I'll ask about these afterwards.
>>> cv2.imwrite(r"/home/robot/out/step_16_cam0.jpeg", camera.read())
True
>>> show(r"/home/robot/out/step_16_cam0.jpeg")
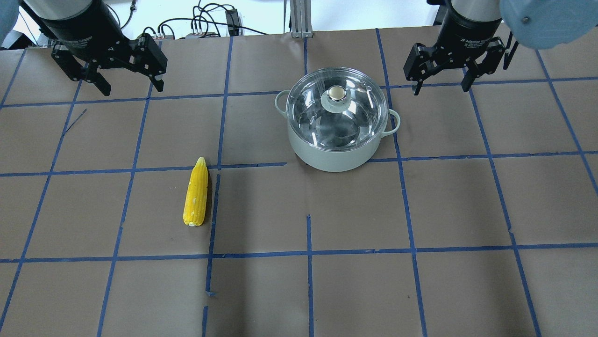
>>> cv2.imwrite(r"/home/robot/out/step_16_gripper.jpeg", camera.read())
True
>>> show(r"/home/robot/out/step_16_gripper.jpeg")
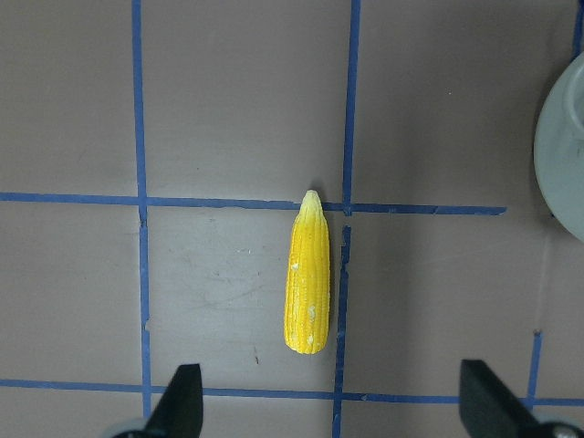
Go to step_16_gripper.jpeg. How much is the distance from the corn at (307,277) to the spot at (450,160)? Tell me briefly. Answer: Looks like 20.8 cm.
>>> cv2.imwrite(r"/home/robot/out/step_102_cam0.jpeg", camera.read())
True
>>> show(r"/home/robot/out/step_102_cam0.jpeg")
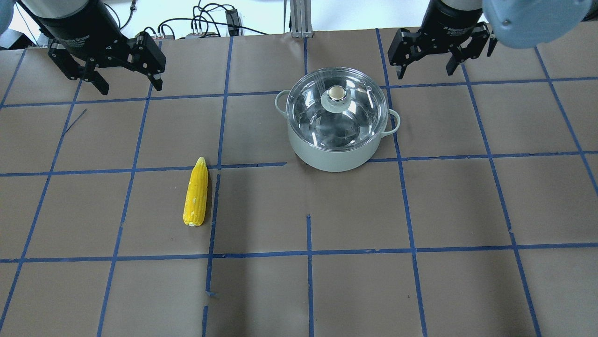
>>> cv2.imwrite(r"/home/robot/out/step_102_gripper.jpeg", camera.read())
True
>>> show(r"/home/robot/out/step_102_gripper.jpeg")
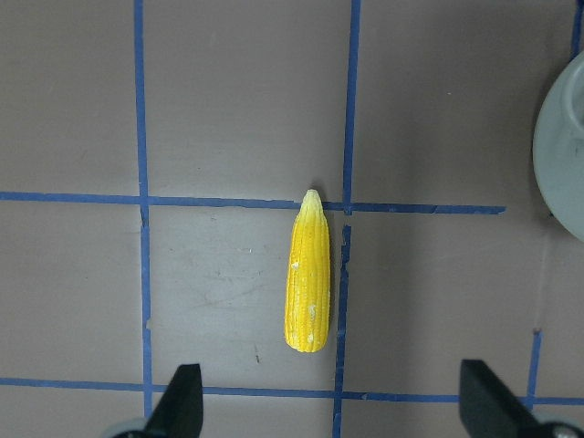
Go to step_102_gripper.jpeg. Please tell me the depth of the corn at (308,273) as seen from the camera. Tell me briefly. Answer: Close to 45.4 cm.
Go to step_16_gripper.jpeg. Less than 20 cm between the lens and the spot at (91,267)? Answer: nope
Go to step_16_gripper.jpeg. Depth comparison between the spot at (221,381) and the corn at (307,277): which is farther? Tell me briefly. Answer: The spot at (221,381) sits farther back.
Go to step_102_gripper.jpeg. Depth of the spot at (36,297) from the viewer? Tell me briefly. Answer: Close to 51.3 cm.
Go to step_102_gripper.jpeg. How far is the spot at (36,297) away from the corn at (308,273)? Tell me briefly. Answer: The distance is about 33.6 cm.
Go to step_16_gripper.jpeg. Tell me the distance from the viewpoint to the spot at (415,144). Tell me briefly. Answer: 47.5 cm or so.
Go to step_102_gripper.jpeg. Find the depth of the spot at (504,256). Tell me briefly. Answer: Somewhere near 49.8 cm.
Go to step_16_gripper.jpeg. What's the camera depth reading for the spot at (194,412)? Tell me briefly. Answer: About 13.6 cm.
